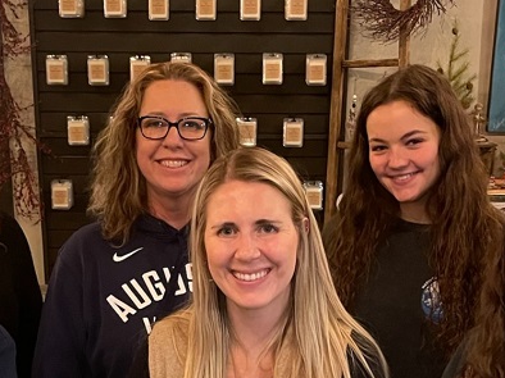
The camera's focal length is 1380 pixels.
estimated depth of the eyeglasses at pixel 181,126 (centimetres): 259.4
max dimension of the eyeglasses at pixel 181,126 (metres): 0.138
